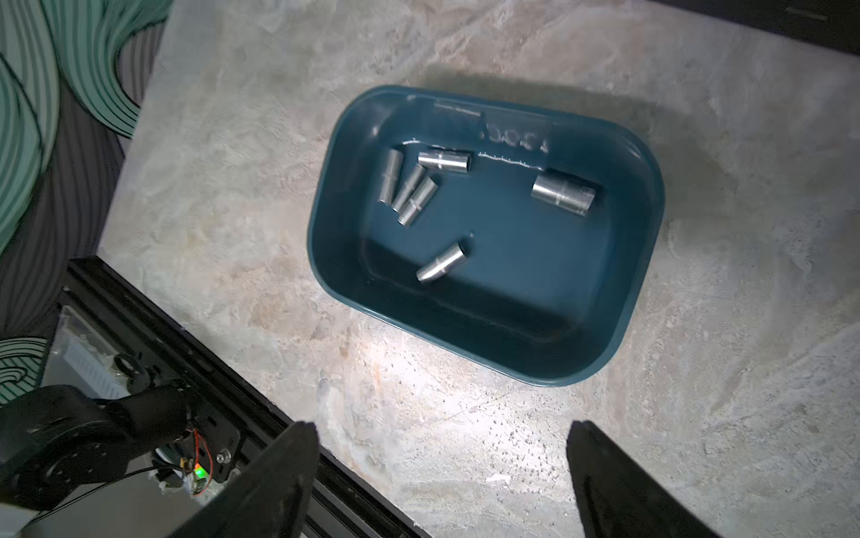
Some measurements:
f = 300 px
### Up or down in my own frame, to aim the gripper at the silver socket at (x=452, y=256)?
To aim directly at the silver socket at (x=452, y=256), the end effector must shift, in its own frame, down.

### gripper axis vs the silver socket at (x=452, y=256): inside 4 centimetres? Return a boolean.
true

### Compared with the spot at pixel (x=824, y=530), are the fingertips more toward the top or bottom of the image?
The fingertips are closer to the top edge than the spot at pixel (x=824, y=530).

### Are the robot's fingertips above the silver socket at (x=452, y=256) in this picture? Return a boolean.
False.

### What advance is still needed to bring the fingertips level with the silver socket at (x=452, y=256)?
The forward offset of the silver socket at (x=452, y=256) from the gripper's fingertips along the gripper's pointing direction is 17.7 centimetres.

